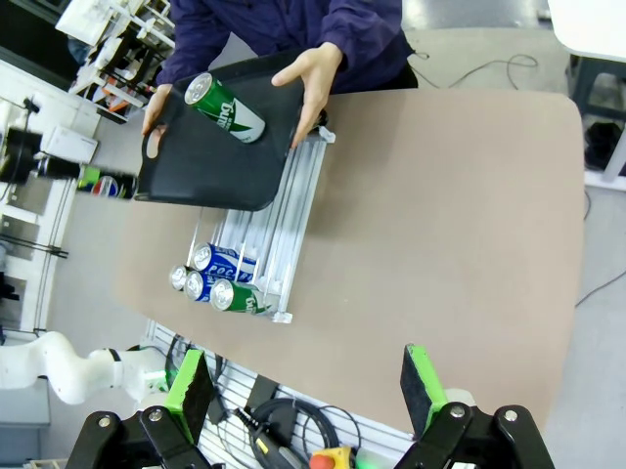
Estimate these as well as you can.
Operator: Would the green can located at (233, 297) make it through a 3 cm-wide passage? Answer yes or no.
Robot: No.
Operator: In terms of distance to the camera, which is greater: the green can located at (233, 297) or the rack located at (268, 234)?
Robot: The rack.
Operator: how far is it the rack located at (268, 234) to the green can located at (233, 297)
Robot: 19.6 cm.
